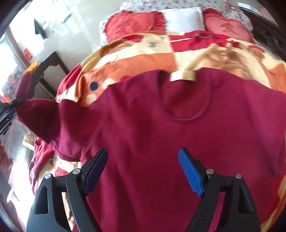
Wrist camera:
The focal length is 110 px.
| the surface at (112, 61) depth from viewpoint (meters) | 0.281 |
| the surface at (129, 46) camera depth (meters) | 0.295 |
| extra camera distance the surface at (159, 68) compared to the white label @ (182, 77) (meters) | 0.036 |
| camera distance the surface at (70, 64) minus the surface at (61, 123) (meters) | 1.051 |
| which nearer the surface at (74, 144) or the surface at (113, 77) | surface at (74, 144) |
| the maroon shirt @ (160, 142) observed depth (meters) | 0.167 |
